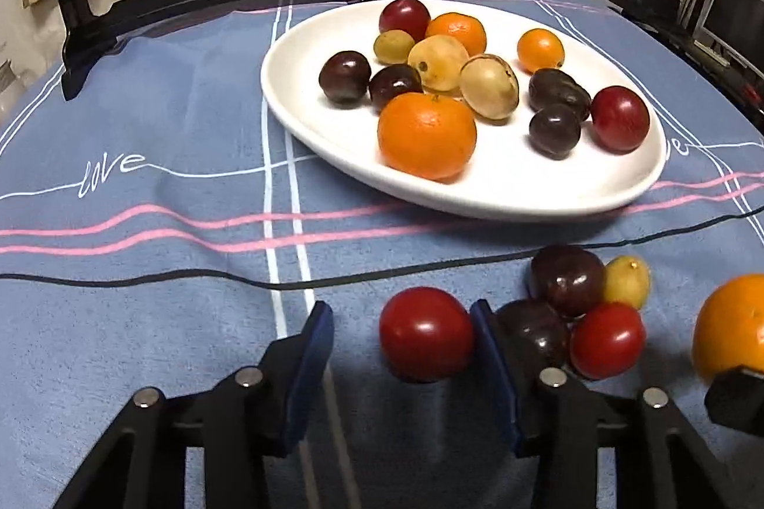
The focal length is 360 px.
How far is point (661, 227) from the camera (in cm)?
16.5
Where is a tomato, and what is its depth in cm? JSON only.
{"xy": [428, 334], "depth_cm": 10.0}
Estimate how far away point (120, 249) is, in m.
0.134
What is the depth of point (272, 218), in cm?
15.4
